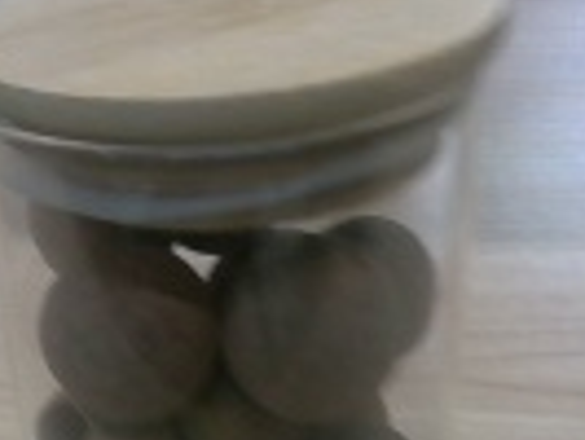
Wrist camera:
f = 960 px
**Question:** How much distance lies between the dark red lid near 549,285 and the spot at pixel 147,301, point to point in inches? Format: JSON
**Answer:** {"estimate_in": null}

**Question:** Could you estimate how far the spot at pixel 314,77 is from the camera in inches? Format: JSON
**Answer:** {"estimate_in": 4.3}

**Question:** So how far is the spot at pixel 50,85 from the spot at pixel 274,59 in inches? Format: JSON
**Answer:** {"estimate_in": 1.0}

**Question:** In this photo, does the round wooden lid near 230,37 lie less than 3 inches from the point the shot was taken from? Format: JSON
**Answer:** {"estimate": false}

